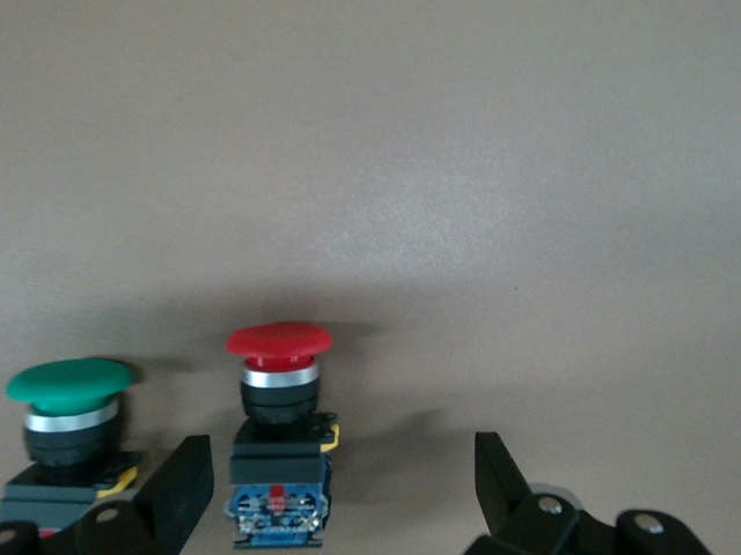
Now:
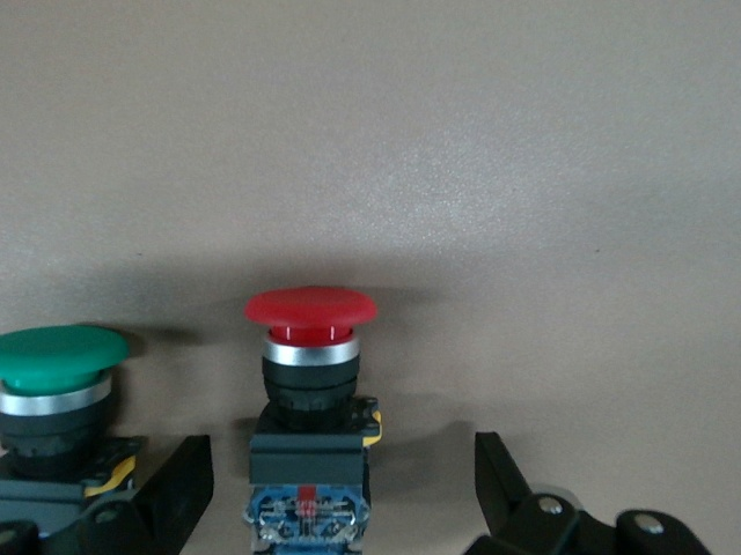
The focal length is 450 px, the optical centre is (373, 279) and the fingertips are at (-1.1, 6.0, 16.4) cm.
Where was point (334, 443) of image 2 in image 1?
[298, 449]
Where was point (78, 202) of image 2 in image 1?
[90, 257]
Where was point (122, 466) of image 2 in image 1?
[126, 474]
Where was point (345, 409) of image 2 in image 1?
[308, 422]
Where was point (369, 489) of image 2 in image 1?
[330, 489]
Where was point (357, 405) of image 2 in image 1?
[319, 419]
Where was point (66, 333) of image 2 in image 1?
[81, 365]
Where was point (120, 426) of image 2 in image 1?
[125, 441]
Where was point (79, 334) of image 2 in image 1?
[91, 366]
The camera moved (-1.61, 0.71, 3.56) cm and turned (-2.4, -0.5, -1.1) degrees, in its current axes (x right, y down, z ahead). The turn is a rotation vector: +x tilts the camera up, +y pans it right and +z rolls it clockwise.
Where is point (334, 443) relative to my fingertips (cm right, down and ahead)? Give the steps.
Match in image 1: (298, 449)
Lens distortion: small
With the camera's turn undone = (298, 449) rotated by (2.4, 0.5, 1.1) degrees = (300, 426)
Parallax in x = 300 - 334 = -34 px
Pixels from centre = 300 - 373 = -73 px
Depth = (focal length * move right - pixels from centre * move ahead) / parallax = (450 * (-1.61) - (-73) * 3.56) / (-34) = (-724.5 - (-259.88)) / (-34) = -464.62 / (-34) = 13.7 cm
Right of the camera = (x - centre x) * depth / focal length = (334 - 373) * 13.7 / 450 = -1.2 cm
Down from the camera = (y - centre y) * depth / focal length = (443 - 279) * 13.7 / 450 = 5.0 cm
From the fingertips = (right, down, depth) - fingertips = (-1.2, 5.0, 13.7) - (-1.1, 6.0, 16.4) = (-0.1, -1.0, -2.7) cm
Between the fingers? maybe
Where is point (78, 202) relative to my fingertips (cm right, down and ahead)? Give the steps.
Match in image 1: (90, 257)
Lens distortion: small
With the camera's turn undone = (90, 257) rotated by (2.4, 0.5, 1.1) degrees = (95, 233)
Parallax in y = 233 - 202 = 31 px
Pixels from centre = 233 - 279 = -46 px
Depth = (focal length * move down - pixels from centre * move ahead) / parallax = (450 * 0.71 - (-46) * 3.56) / 31 = (319.5 - (-163.76)) / 31 = 483.26 / 31 = 15.6 cm
Right of the camera ≈ -10.4 cm
Down from the camera ≈ -2.7 cm
From the fingertips = (right, down, depth) - fingertips = (-10.4, -2.7, 15.6) - (-1.1, 6.0, 16.4) = (-9.3, -8.7, -0.8) cm
Between the fingers? no
